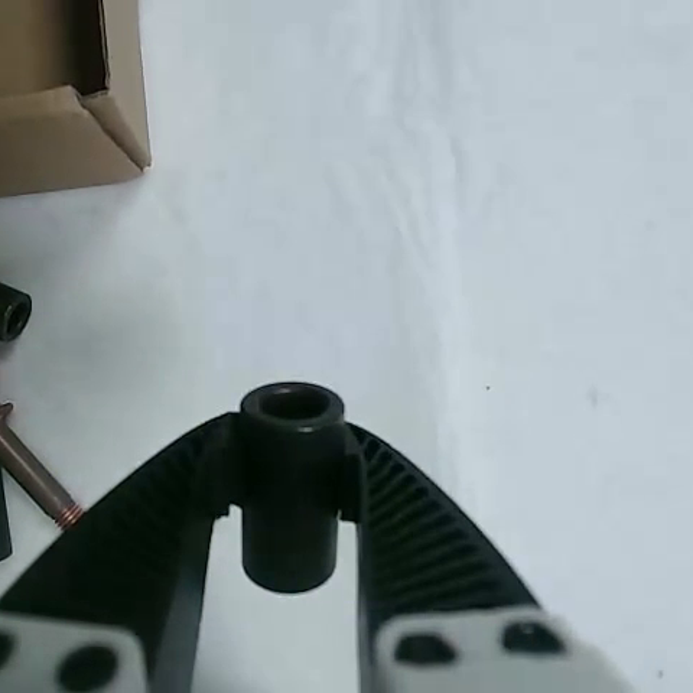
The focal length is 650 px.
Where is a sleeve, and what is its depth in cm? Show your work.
Location: (293, 527)
Edge pixels: (296, 592), (302, 383)
Span in the image = sqrt((302 - 296)**2 + (592 - 383)**2) = 209 px
Actual span ~ 4.4 cm
Distance = focal length * actual span / span in the image = 650 * 4.4 / 209 = 13.7 cm
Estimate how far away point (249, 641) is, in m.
0.221
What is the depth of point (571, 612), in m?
0.219
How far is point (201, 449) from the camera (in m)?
0.123
